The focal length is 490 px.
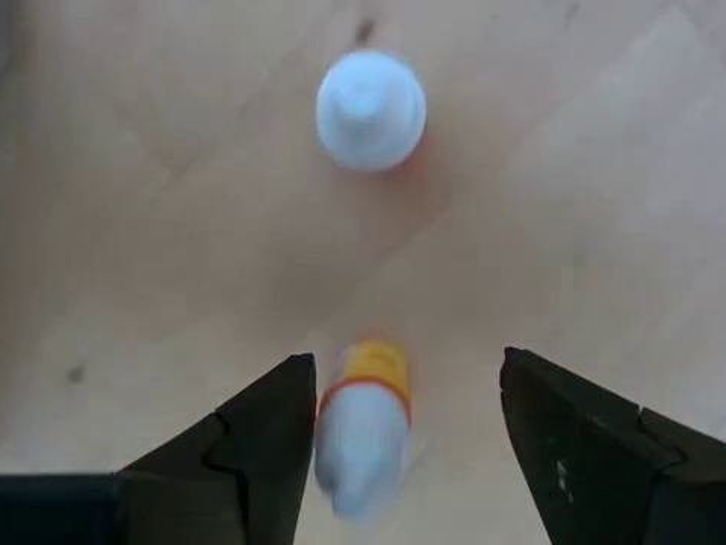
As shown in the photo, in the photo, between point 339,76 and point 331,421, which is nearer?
point 339,76

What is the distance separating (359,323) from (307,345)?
0.014m

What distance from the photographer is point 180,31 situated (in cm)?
10.9

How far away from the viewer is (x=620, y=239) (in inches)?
4.36

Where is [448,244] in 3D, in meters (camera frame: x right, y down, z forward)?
(0.020, -0.006, 0.114)

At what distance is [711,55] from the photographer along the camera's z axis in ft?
0.331

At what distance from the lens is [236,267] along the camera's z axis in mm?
120

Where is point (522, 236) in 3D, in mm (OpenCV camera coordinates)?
(37, -8, 112)

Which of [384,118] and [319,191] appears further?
[319,191]

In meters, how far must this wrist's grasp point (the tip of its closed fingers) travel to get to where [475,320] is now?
0.021

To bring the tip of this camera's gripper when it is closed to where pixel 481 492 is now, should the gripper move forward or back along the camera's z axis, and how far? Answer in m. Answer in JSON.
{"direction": "forward", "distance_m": 0.019}

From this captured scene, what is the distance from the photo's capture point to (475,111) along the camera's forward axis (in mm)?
107

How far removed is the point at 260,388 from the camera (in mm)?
84

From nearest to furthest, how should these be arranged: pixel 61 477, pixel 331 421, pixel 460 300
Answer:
pixel 61 477, pixel 331 421, pixel 460 300

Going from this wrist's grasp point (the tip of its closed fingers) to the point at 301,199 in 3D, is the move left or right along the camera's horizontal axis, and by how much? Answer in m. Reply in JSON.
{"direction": "left", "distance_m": 0.024}

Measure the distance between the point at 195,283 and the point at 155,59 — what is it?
0.173 ft

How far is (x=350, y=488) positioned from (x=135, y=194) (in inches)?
3.32

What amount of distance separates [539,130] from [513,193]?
1.4cm

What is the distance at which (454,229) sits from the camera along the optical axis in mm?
114

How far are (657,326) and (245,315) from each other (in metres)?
0.099

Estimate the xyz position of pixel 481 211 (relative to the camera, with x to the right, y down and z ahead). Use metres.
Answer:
(0.027, -0.014, 0.112)

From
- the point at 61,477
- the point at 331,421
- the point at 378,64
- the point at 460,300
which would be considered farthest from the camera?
the point at 460,300

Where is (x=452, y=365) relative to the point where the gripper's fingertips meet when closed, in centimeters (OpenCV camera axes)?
(1.3, 0.3, 1.1)

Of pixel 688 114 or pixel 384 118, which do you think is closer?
pixel 384 118

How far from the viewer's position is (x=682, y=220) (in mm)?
108

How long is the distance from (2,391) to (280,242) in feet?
0.300

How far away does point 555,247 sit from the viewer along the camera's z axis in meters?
0.112
